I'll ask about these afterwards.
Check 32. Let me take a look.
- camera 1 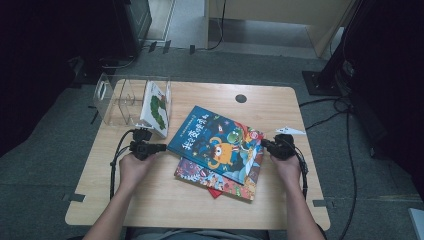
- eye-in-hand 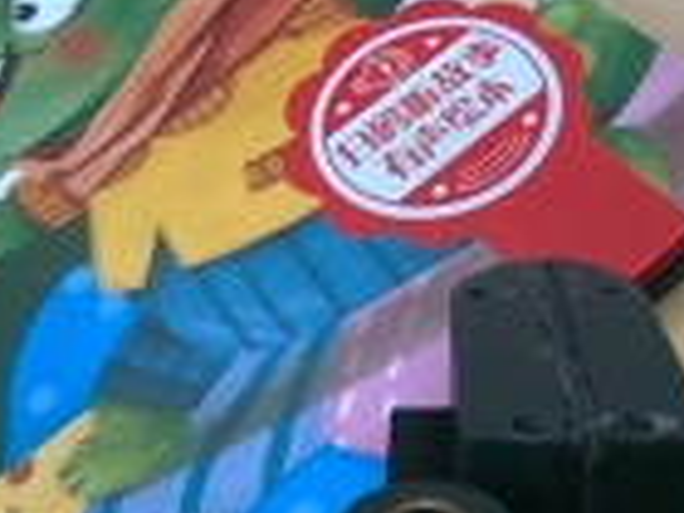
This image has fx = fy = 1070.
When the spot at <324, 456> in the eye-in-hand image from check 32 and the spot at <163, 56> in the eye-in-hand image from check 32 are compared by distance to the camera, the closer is the spot at <324, 456> in the eye-in-hand image from check 32.
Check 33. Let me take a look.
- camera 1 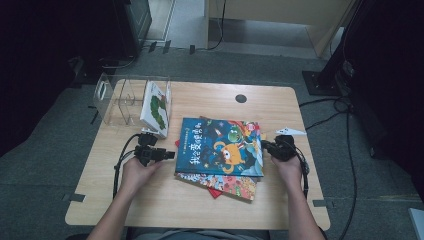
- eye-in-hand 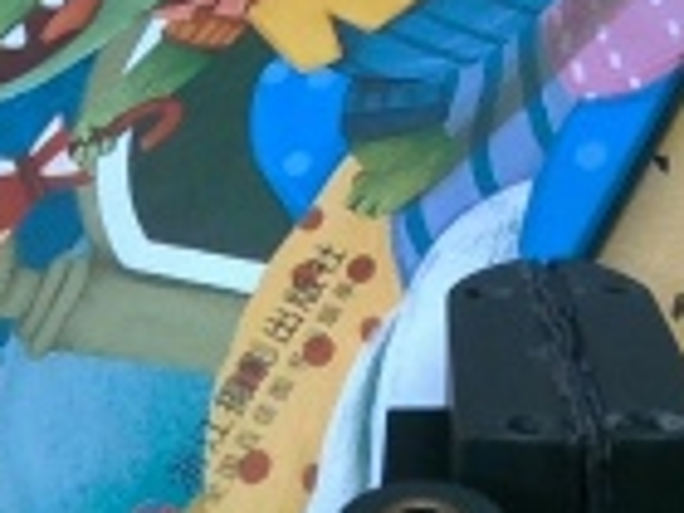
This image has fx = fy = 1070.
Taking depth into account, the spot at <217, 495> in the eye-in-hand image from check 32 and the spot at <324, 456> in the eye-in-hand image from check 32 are 10 mm apart.
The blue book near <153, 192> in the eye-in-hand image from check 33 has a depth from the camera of 113 mm.
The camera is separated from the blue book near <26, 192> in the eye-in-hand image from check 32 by 127 mm.
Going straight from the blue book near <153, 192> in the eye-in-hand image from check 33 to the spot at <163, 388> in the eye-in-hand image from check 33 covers 24 mm.
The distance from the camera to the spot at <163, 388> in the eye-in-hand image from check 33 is 98 mm.
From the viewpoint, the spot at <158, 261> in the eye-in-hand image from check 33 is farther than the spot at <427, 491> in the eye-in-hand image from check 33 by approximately 37 mm.
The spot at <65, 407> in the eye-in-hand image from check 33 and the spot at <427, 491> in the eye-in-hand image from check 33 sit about 43 mm from each other.
